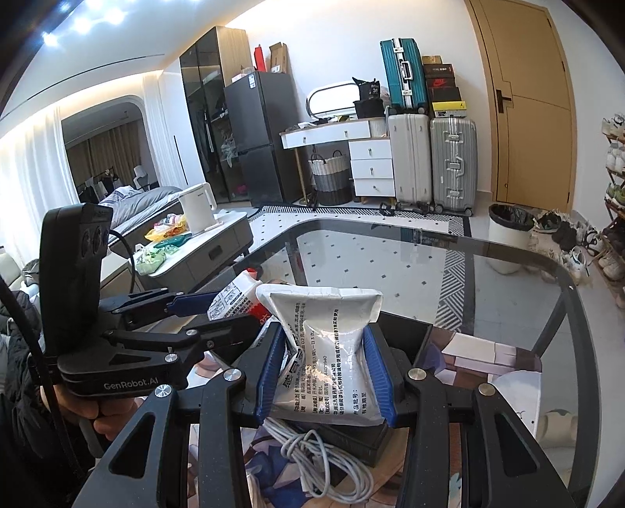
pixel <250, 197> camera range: 2.50 m
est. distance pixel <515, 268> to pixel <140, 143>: 5.06 m
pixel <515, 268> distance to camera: 0.36 m
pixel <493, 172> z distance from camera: 1.63 m
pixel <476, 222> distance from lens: 1.45 m
